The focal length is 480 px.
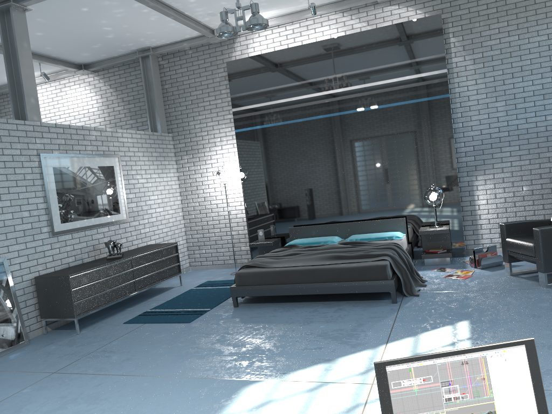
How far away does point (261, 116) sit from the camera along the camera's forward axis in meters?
7.83

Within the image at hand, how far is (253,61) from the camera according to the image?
25.6 feet

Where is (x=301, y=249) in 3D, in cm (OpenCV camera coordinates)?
(35, 57, 645)

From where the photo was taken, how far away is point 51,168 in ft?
19.4

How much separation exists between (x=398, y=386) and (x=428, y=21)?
6.78m

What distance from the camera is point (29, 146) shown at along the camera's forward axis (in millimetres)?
5664

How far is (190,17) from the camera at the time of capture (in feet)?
23.2

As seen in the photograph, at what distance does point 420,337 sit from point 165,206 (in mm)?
5332

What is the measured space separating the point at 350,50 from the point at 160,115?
3427 millimetres

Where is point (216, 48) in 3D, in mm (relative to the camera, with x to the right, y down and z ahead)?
(-1007, -2699, 8154)

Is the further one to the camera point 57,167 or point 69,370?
point 57,167

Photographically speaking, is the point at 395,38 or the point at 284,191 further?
the point at 284,191

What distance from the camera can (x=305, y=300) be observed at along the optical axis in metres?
5.62

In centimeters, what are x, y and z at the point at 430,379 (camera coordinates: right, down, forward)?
(35, 39, 108)

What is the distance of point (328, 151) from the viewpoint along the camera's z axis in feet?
24.6

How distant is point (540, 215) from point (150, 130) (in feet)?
20.8

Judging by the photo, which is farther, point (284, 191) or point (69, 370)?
point (284, 191)

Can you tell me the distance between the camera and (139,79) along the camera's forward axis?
873 centimetres

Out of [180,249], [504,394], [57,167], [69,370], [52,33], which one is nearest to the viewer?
[504,394]

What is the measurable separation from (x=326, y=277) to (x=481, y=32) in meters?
4.25

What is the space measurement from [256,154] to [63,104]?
4.28 m

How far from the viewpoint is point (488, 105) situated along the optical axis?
6.80 metres

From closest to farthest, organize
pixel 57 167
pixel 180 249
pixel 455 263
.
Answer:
1. pixel 57 167
2. pixel 455 263
3. pixel 180 249
